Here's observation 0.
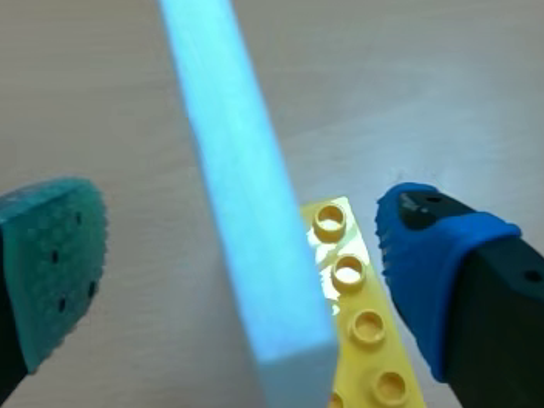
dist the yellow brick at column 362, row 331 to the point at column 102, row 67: 14.6 centimetres
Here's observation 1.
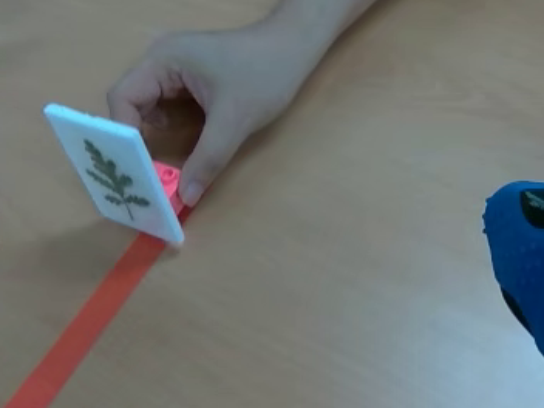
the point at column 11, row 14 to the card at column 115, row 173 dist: 26.2 centimetres
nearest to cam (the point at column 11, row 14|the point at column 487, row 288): the point at column 487, row 288
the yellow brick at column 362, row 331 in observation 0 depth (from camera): 16.0 centimetres
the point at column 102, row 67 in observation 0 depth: 23.6 centimetres
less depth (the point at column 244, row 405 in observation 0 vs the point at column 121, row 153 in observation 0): the point at column 244, row 405 in observation 0
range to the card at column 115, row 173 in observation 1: 32.7 centimetres
